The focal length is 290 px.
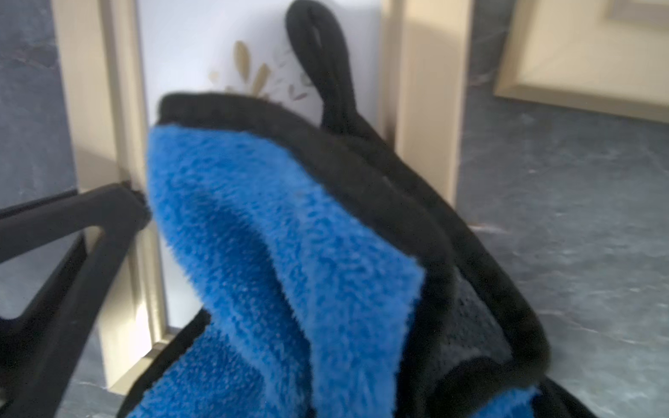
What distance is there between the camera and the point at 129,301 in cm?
13.6

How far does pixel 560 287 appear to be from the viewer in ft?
0.327

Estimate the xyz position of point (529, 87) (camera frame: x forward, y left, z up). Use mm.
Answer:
(79, -56, 32)

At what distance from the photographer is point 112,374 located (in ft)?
0.470

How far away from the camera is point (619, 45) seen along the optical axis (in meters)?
0.069

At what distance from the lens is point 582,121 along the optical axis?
8.8cm

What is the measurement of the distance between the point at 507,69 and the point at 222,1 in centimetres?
10.3

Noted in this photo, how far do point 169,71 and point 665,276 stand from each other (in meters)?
0.194

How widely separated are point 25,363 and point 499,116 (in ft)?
0.536

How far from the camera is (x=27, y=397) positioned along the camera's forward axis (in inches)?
3.47

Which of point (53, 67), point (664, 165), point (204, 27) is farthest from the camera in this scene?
point (53, 67)

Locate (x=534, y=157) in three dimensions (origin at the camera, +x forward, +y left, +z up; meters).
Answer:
(0.094, -0.068, 0.016)

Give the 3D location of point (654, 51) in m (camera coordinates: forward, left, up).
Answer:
(0.068, -0.080, 0.037)

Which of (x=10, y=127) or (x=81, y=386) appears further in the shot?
(x=81, y=386)

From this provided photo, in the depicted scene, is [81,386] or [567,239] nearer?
[567,239]

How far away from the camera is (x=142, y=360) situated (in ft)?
0.459

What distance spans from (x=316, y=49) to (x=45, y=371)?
0.417 feet

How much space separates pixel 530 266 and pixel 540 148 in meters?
0.039

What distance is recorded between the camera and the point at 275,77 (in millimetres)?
109

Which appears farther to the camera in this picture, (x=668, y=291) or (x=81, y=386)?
(x=81, y=386)

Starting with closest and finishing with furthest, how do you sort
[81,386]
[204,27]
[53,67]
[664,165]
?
[664,165] < [204,27] < [53,67] < [81,386]

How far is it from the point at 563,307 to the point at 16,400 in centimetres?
17.3

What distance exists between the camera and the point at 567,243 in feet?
0.316
